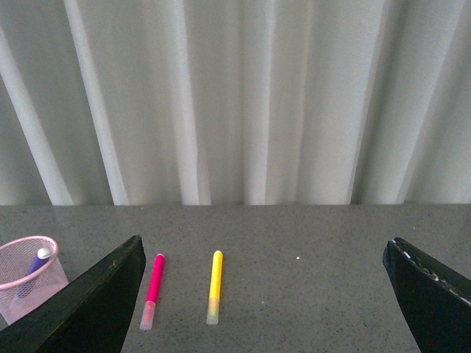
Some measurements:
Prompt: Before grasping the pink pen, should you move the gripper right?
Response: nope

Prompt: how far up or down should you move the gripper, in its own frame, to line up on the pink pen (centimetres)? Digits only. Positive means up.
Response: -28.6

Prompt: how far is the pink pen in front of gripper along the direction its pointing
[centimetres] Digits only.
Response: 20.8

